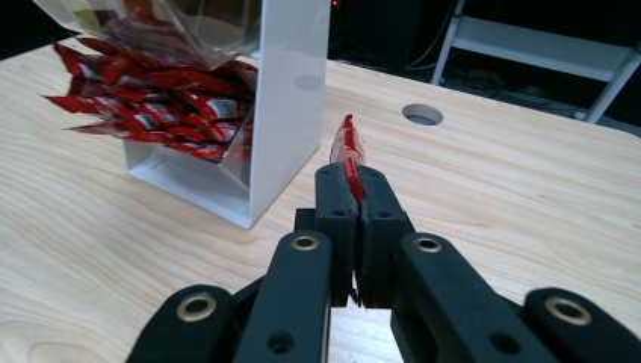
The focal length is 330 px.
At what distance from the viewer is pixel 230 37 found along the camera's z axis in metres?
0.18

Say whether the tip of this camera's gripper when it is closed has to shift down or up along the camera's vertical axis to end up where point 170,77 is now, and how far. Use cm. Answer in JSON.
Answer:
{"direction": "up", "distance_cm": 6.6}

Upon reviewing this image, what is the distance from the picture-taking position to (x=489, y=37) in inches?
59.12

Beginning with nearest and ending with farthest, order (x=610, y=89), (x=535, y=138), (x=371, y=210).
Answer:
(x=371, y=210) → (x=535, y=138) → (x=610, y=89)

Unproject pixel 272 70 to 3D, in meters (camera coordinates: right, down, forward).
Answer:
(-0.030, -0.071, 0.211)

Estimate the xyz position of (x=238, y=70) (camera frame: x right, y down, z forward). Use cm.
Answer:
(-5.3, -7.2, 21.2)

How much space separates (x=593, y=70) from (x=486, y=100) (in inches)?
57.19

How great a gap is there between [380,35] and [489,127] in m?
1.28

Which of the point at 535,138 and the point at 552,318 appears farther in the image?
the point at 535,138

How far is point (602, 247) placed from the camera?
0.873ft

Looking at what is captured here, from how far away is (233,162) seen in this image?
0.727ft

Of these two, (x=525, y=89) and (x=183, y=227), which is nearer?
(x=183, y=227)

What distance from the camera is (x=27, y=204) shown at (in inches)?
10.62

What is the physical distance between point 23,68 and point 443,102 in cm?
55.9

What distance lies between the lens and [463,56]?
194.6cm

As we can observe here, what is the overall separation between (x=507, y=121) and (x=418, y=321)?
40.0 cm

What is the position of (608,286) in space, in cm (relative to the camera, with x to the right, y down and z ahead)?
(21.2, 7.7, 23.9)

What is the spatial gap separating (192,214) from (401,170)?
0.641 feet

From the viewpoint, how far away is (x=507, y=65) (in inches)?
74.03

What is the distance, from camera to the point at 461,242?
262mm

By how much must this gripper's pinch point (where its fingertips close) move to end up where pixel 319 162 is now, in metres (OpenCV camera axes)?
(-0.009, -0.025, 0.214)

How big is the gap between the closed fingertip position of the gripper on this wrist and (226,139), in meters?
0.12

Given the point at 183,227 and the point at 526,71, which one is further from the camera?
the point at 526,71

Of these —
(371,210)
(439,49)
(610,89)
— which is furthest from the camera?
(439,49)

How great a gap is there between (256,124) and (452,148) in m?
0.23

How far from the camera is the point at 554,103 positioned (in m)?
1.74

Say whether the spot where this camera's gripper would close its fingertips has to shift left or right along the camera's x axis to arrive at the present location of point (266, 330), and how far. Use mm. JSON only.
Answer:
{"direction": "left", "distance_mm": 17}
